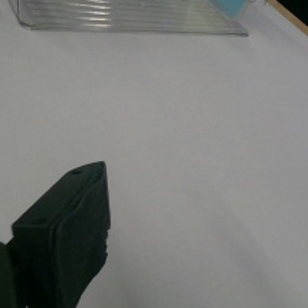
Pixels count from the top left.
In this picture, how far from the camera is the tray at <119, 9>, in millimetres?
310 millimetres
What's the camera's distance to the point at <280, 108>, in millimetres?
281 millimetres
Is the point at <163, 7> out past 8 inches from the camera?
yep
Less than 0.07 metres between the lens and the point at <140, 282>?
nope
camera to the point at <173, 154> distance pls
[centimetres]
20.5 centimetres
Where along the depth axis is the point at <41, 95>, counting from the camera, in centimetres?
20.8 centimetres
